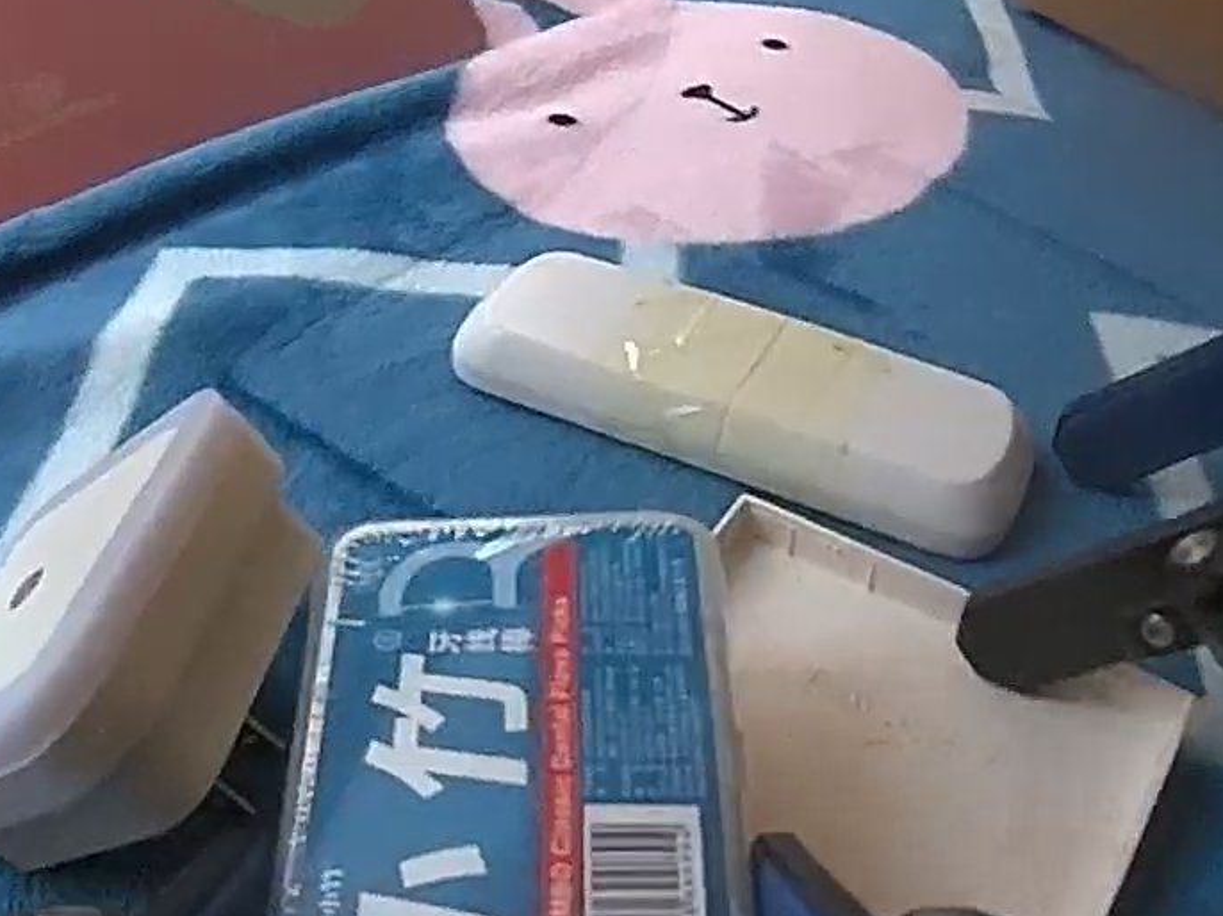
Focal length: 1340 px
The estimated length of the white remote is 4.3 inches.
